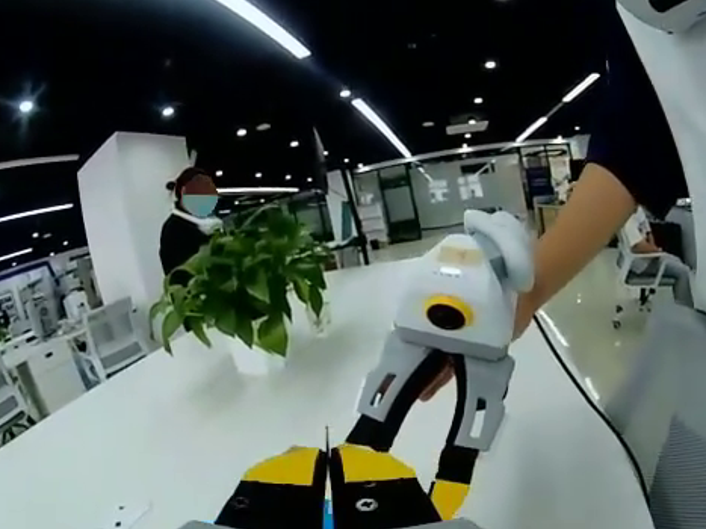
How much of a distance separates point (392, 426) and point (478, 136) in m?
6.191

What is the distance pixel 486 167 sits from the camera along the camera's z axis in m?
5.380

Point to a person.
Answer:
(194,218)

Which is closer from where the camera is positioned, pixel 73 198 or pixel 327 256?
pixel 327 256

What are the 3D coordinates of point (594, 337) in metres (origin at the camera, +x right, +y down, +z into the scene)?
(1.887, 0.485, 1.899)

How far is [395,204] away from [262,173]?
2.404 metres

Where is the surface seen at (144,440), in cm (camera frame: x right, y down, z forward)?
(-36.4, 30.1, 40.7)

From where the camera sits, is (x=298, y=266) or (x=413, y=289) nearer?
(x=413, y=289)

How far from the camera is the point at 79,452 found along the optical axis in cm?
35.3

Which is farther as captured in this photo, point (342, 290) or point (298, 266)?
point (342, 290)

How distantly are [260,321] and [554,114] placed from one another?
20.737 ft

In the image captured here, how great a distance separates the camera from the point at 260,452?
14.61 inches

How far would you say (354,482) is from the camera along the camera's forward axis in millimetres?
73

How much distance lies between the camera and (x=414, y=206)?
5.672 m

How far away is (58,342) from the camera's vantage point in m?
1.530

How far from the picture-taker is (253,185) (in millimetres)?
5334

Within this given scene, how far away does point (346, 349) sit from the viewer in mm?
686

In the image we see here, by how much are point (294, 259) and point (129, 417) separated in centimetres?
49.2
